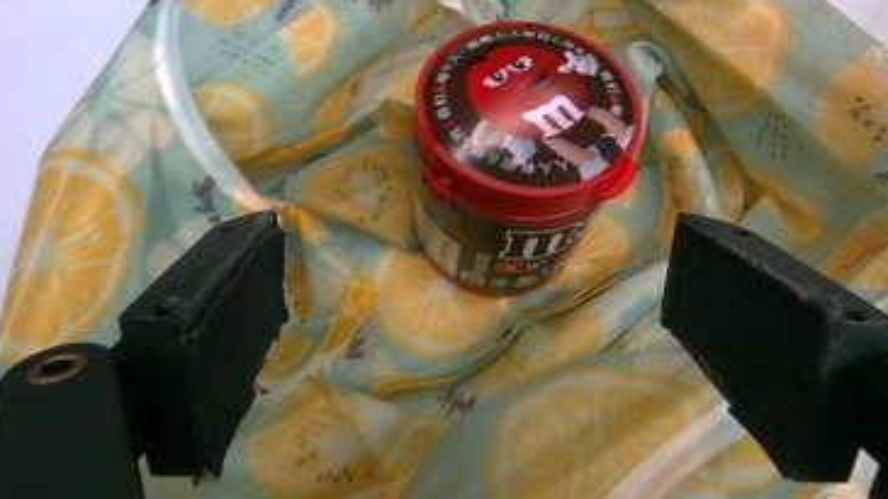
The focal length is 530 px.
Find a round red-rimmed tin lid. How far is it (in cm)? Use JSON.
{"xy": [526, 105], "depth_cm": 14.4}
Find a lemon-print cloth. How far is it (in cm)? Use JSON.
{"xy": [444, 395], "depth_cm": 16.1}
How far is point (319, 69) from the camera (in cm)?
16.7
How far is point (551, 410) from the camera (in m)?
0.131
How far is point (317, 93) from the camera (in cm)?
17.3
